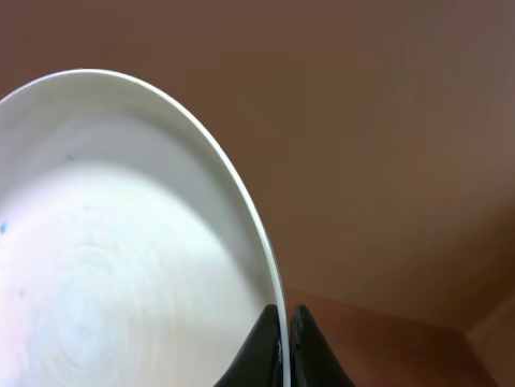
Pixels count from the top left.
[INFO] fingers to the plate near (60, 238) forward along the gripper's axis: 0.041 metres
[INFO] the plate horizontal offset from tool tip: left: 0.087 metres
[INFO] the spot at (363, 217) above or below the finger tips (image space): above
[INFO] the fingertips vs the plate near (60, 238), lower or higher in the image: lower
